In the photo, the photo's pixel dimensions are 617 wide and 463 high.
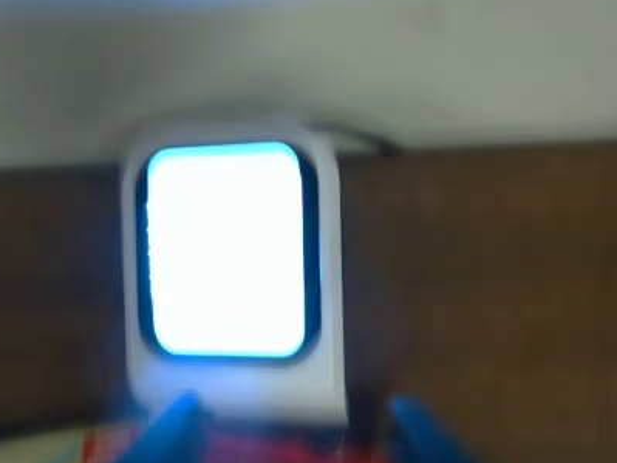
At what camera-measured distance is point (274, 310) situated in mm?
187

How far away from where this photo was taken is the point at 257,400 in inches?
7.50

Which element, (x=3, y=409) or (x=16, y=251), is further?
(x=16, y=251)

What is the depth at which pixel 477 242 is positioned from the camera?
25.8 cm

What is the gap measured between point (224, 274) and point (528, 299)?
150 millimetres

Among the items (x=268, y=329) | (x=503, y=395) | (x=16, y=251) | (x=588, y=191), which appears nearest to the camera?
(x=268, y=329)

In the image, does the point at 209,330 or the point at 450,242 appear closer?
the point at 209,330

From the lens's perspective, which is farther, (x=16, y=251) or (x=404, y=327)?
(x=16, y=251)

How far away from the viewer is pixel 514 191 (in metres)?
0.264

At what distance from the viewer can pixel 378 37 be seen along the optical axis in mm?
218

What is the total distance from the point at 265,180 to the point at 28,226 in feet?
0.627

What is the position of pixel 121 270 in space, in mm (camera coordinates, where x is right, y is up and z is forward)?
(-105, -22, 279)

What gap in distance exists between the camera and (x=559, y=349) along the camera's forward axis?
0.236 metres

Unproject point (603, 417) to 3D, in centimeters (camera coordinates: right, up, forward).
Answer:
(13.1, -8.2, 22.4)

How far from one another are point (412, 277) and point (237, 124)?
12.0 centimetres

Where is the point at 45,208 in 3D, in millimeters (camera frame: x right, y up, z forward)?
(-161, 14, 301)

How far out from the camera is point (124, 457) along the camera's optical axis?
0.218 feet

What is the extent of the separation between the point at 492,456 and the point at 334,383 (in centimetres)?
9.2

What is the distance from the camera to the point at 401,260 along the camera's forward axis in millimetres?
260

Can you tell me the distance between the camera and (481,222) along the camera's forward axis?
261mm

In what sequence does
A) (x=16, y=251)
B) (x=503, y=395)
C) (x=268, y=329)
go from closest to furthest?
(x=268, y=329) < (x=503, y=395) < (x=16, y=251)

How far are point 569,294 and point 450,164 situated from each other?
8.8 cm

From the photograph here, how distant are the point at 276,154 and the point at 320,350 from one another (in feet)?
0.244
